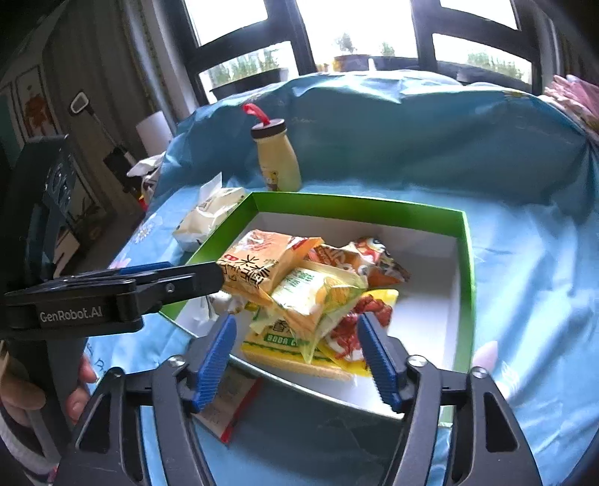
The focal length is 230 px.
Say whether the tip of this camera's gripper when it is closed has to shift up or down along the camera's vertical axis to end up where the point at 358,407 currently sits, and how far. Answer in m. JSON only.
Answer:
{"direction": "down", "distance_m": 0.048}

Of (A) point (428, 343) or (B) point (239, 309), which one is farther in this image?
(B) point (239, 309)

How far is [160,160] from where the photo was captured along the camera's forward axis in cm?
64.6

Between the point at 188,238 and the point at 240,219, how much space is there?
4.02 inches

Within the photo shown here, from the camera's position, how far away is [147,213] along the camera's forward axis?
1.915 ft

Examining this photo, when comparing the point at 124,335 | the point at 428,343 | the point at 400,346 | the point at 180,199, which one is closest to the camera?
the point at 400,346

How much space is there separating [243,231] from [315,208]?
10.3 cm

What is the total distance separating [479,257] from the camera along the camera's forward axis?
22.2cm

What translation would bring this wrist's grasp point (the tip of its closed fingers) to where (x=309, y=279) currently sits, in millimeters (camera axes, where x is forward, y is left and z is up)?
(55, -8, 17)

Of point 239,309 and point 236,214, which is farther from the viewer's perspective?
point 236,214

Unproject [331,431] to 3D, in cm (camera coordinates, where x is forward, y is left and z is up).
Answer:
(14.8, -2.8, -14.4)

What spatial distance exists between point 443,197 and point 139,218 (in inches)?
78.95

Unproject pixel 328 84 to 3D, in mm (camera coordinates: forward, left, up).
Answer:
(389, -65, 363)

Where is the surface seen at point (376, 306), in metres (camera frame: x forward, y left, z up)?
(0.169, -0.061, -0.040)

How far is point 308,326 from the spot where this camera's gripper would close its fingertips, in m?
0.031

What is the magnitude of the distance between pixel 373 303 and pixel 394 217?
11.2cm

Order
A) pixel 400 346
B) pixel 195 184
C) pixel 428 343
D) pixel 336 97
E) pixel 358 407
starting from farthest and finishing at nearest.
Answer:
pixel 195 184
pixel 336 97
pixel 428 343
pixel 358 407
pixel 400 346

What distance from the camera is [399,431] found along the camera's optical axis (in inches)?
5.20

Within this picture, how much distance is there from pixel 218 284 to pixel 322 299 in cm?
7.4

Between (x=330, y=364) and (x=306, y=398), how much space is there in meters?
0.041

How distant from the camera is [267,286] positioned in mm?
171

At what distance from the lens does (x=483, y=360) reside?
144mm

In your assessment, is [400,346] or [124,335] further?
[124,335]

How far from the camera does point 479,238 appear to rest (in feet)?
0.790

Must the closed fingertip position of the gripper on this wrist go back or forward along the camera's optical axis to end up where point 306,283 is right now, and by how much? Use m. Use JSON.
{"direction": "forward", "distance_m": 0.052}

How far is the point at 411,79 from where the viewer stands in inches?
13.21

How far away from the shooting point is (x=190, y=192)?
54.1 cm
